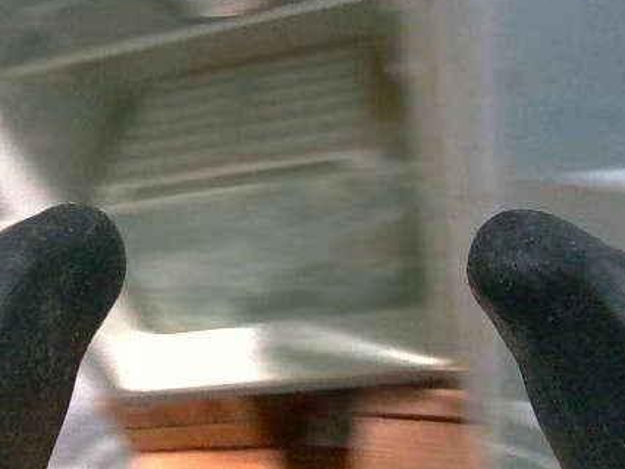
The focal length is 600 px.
The camera is separated from the surface at (x=25, y=226) by 7.8 cm.
The distance between the lens and the surface at (x=197, y=120) is 71.2 cm.
The offset in depth of the surface at (x=329, y=425) relative to the surface at (x=533, y=195) is 54.1 cm.
The surface at (x=518, y=21) sits 28.2 cm from the camera.
The distance from the camera to the surface at (x=128, y=370) is 73.0 cm.
A string stretched from the surface at (x=470, y=267) to the surface at (x=197, y=120) would measure 64.7 cm.
Seen from the camera, the surface at (x=470, y=267) lies at a depth of 10.4 cm.
